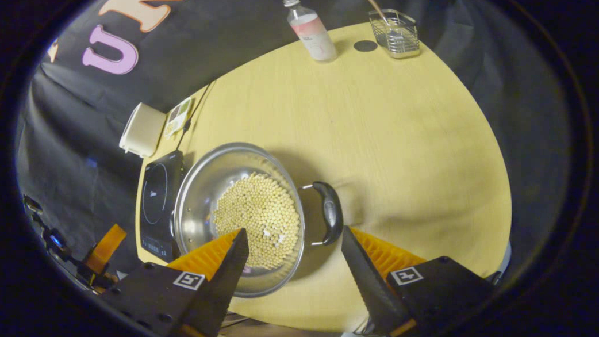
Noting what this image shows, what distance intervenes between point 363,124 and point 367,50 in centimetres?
22.3

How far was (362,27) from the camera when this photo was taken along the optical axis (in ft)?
1.118

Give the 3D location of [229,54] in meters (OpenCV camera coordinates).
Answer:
(-0.218, -0.403, 0.447)

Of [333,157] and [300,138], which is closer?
[333,157]

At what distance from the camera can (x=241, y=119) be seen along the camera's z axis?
407 mm

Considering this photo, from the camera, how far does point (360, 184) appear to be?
0.820 ft

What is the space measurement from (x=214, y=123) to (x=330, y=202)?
42.0 centimetres

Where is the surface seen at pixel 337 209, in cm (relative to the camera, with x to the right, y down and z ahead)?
(3.9, 4.8, 18.6)

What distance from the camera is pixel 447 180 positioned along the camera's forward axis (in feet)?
0.632

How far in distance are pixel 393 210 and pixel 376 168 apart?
7.0 centimetres

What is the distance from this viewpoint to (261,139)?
0.356 meters

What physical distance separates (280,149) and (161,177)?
1.207ft

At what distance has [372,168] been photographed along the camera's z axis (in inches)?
9.79

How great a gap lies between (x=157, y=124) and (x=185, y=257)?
0.812 m

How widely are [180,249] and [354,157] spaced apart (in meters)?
0.374

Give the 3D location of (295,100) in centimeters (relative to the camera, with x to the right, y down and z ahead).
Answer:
(-0.7, -15.6, 34.9)

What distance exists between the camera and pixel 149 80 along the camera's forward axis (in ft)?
1.407

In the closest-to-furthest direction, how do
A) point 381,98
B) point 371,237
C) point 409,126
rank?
1. point 371,237
2. point 409,126
3. point 381,98

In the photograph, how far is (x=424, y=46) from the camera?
0.815 feet

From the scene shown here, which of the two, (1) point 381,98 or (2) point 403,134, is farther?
(1) point 381,98

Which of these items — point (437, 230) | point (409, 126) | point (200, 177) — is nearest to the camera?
point (437, 230)

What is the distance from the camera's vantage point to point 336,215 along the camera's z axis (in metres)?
0.184

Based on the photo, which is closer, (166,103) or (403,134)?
(403,134)
